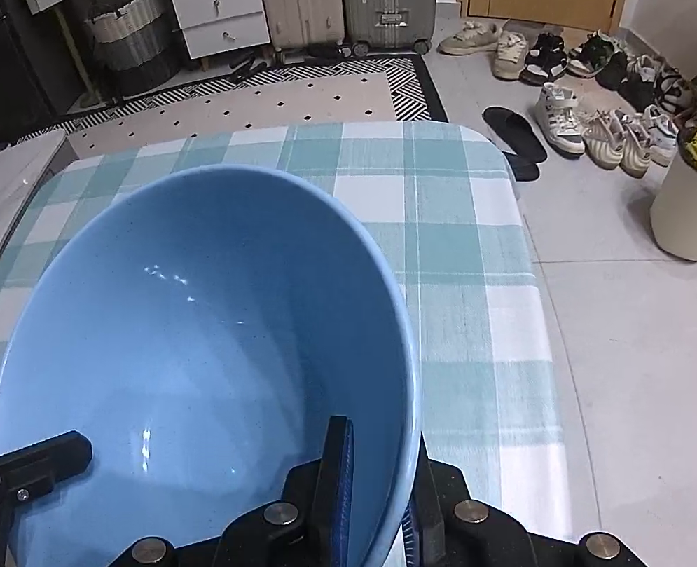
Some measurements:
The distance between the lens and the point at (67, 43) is 56.0 in.
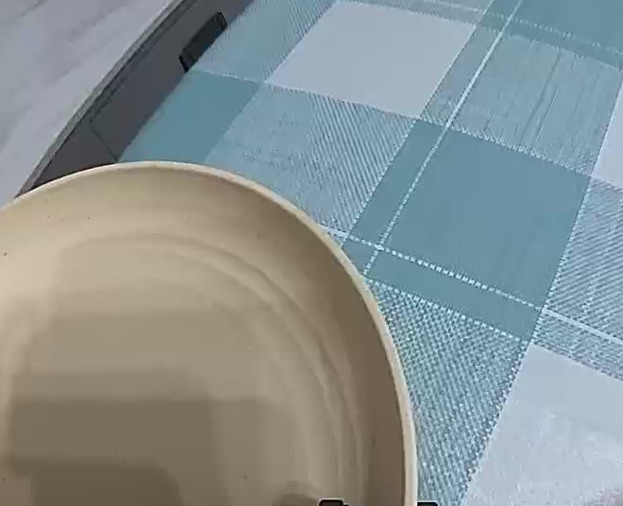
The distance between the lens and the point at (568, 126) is 8.5 in.
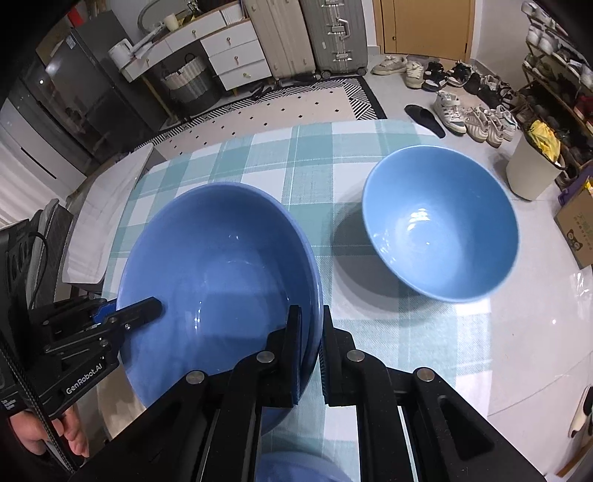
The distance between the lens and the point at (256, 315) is 7.0 in.
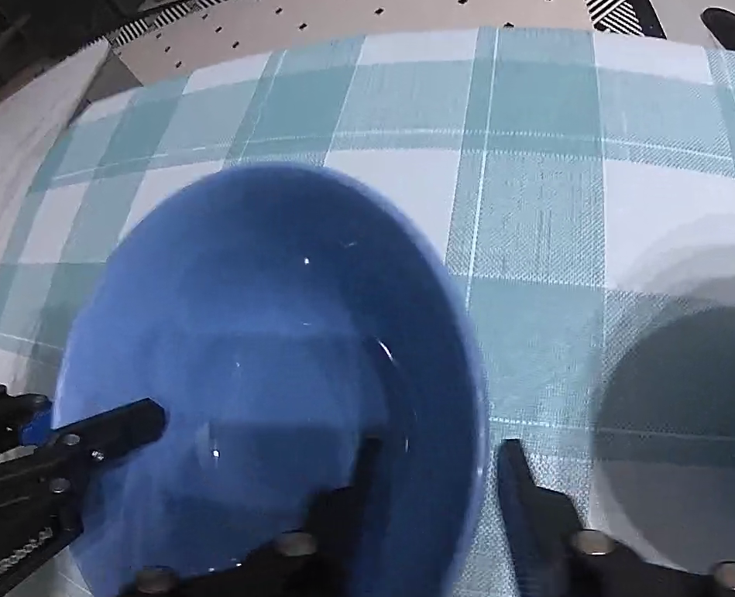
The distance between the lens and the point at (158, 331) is 7.5 in.
